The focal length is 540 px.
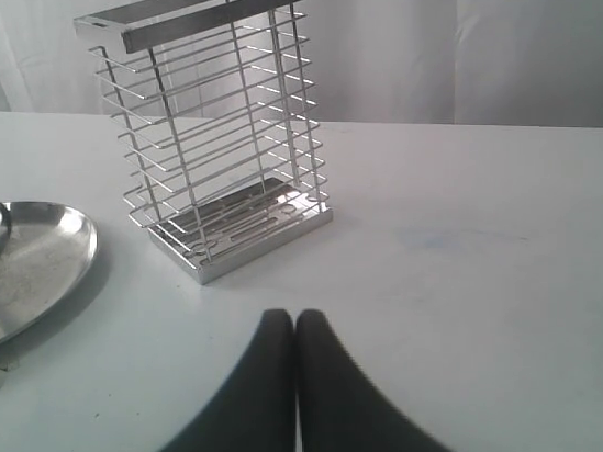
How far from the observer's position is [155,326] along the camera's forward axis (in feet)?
1.373

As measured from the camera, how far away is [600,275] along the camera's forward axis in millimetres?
428

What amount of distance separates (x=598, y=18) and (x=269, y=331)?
2.333 ft

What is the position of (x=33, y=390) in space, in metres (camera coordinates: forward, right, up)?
(0.374, -0.184, -0.113)

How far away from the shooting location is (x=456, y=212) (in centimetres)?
52.8

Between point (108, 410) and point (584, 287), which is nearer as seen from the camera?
point (108, 410)

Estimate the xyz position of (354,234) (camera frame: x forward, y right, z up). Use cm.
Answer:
(50.8, 4.9, -0.8)

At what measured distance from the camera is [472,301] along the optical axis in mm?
415

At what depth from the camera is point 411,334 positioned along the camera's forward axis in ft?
1.275

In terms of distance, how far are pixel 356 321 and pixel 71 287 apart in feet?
0.781

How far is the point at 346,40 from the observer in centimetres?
77.8

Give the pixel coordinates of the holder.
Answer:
(208,132)

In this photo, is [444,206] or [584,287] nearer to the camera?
[584,287]

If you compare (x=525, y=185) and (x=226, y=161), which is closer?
(x=525, y=185)

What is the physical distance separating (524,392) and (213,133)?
57.0 cm

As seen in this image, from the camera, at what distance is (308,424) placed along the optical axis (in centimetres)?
7.2

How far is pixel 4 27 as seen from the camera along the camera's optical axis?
97.2cm

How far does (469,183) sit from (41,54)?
81.3cm
